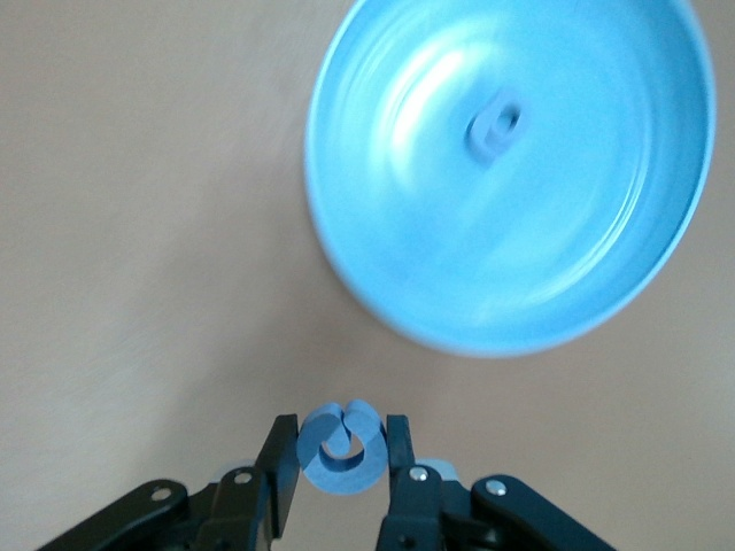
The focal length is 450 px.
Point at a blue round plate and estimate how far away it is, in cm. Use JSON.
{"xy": [509, 152], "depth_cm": 22.7}
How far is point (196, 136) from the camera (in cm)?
21.4
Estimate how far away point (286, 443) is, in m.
0.139
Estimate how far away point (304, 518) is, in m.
0.274
